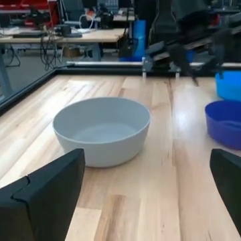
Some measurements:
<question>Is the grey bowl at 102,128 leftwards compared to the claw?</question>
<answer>Yes</answer>
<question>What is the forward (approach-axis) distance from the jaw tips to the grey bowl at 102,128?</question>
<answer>0.301 m</answer>
